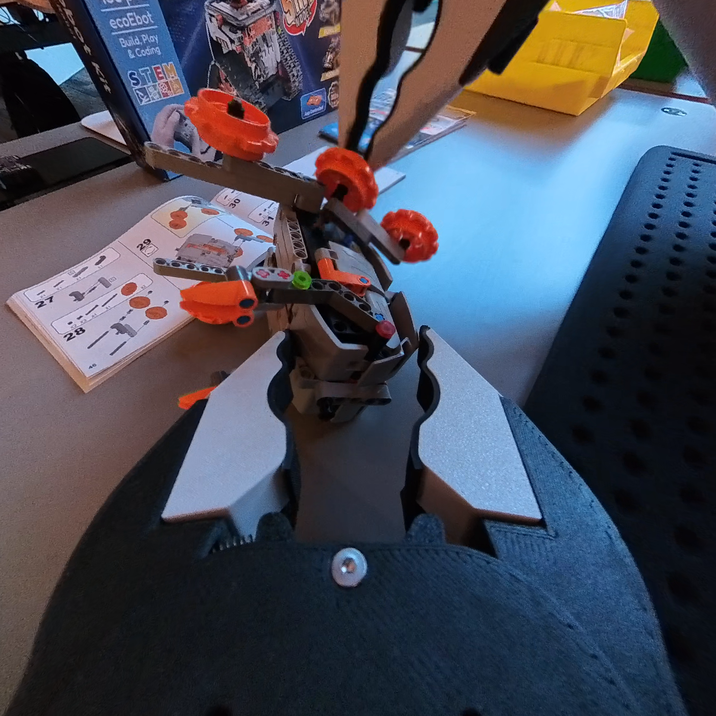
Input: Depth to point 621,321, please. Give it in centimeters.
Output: Roughly 20.1 centimetres.
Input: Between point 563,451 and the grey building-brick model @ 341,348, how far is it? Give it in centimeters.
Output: Roughly 12.6 centimetres.
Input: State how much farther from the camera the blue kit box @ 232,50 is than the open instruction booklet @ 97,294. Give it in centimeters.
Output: Roughly 8.8 centimetres.
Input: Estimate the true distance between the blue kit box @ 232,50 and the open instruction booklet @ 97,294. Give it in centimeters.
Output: Roughly 30.2 centimetres.
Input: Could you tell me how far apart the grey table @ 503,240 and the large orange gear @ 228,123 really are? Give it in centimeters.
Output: Roughly 25.0 centimetres.
